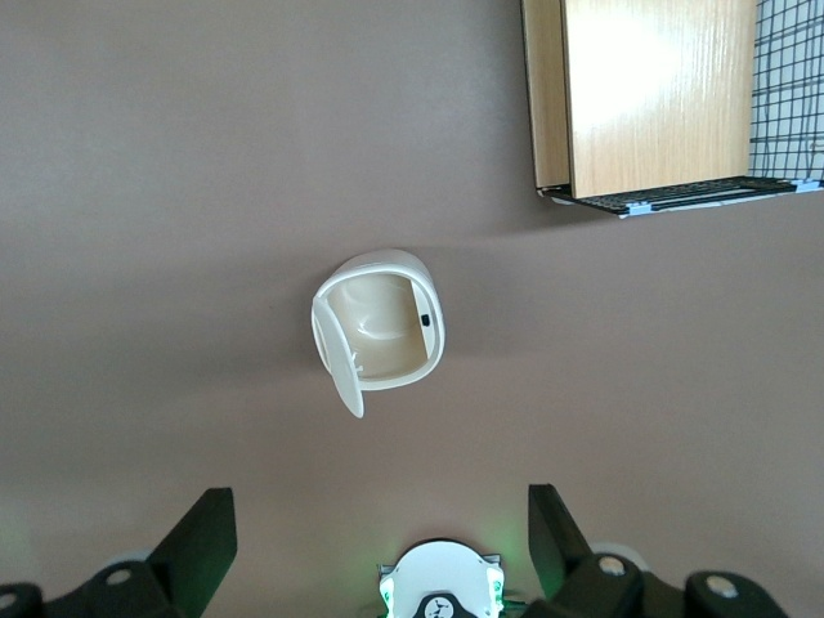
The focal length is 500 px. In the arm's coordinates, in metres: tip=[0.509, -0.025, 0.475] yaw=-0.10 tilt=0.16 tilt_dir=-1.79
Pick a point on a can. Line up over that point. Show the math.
Can: at (433, 323)
Spot straight below the gripper: (418, 240)
Error right in the picture ≈ 0.016 m
Error up in the picture ≈ -0.063 m
Picture right, in the arm's axes = (cos(yaw), sin(yaw)) = (cos(-0.10), sin(-0.10)) = (0.995, -0.100)
Picture up, in the arm's axes = (-sin(yaw), cos(yaw)) = (0.100, 0.995)
Move = error right · picture right + error up · picture up = 0.016 · (0.995, -0.100) + (-0.063) · (0.100, 0.995) = (0.010, -0.064) m
Goal = tip + move = (0.509, -0.025) + (0.010, -0.064) = (0.519, -0.089) m
Length of the move = √(0.010² + (-0.064)²) = 0.065 m
Lined up already (within 0.02 m)? 0.065 ≥ 0.02, so no
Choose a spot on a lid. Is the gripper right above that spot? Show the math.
Lid: at (339, 370)
Spot straight below the gripper: (418, 240)
Error right in the picture ≈ -0.081 m
Error up in the picture ≈ -0.111 m
Picture right, in the arm's axes = (cos(yaw), sin(yaw)) = (cos(-0.10), sin(-0.10)) = (0.995, -0.100)
Picture up, in the arm's axes = (-sin(yaw), cos(yaw)) = (0.100, 0.995)
Move = error right · picture right + error up · picture up = -0.081 · (0.995, -0.100) + (-0.111) · (0.100, 0.995) = (-0.092, -0.102) m
Goal = tip + move = (0.509, -0.025) + (-0.092, -0.102) = (0.417, -0.127) m
Length of the move = √((-0.092)² + (-0.102)²) = 0.137 m
Lined up (within 0.02 m)? 0.137 ≥ 0.02, so no
